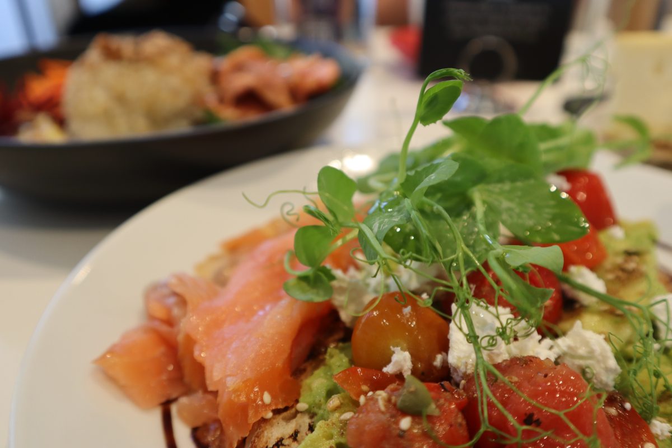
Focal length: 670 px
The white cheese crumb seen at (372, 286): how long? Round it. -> about 0.03 meters
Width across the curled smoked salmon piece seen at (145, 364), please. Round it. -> about 0.02 meters
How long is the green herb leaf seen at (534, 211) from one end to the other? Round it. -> about 0.03 meters
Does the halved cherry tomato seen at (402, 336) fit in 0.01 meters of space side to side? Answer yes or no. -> no
